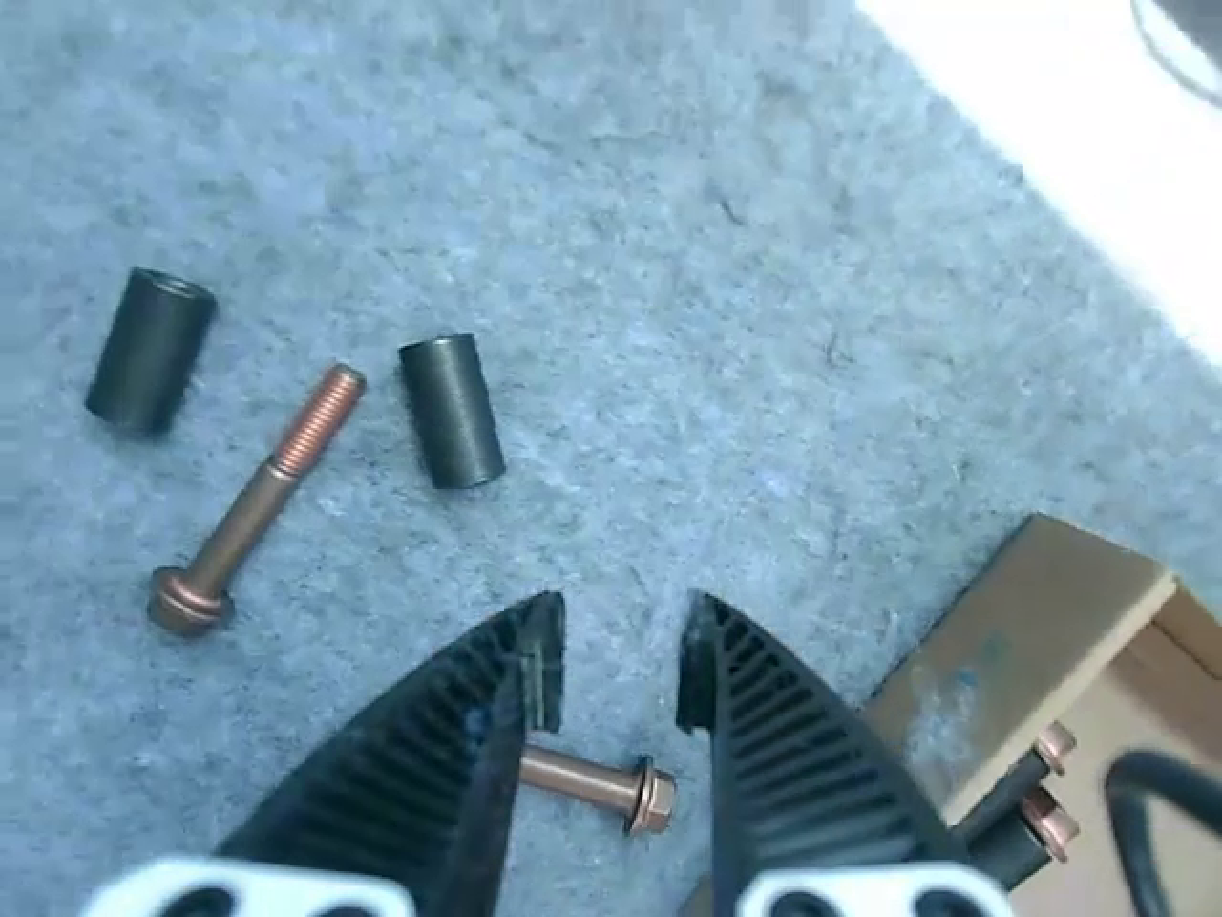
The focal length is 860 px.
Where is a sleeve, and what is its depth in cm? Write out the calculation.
Location: (451, 407)
Opposite edges: (432, 338), (470, 488)
Apparent size = √((470 − 432)² + (488 − 338)²) = 155 px
Actual size ≈ 3.5 cm
Distance from the camera = focal length × actual size ÷ apparent size = 860 × 3.5 ÷ 155 = 19.4 cm
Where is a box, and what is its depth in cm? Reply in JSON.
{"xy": [1011, 612], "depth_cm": 20.6}
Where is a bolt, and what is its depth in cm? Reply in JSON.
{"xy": [592, 780], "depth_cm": 22.1}
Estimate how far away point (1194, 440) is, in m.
0.228
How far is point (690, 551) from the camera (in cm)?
22.2
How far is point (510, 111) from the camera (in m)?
0.202
